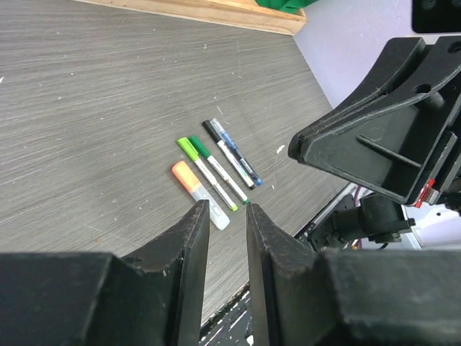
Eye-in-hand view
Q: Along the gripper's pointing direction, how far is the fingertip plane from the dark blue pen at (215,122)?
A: 292 millimeters
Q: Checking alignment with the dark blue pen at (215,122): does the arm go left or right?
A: left
